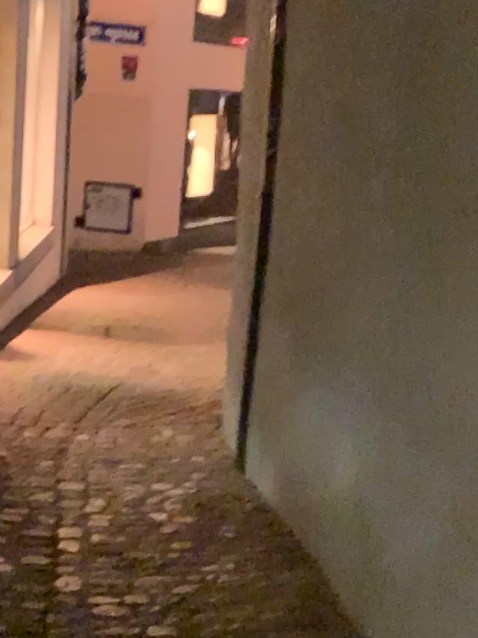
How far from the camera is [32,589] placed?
339 cm

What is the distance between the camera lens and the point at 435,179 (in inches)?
113

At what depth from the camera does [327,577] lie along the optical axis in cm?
362

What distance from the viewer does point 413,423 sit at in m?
2.96

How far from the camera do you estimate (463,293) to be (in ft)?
8.75

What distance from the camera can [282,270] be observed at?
4.59 m

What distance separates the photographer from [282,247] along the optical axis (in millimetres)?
4600

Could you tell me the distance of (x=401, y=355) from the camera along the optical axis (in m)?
3.09

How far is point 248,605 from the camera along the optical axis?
3.39m
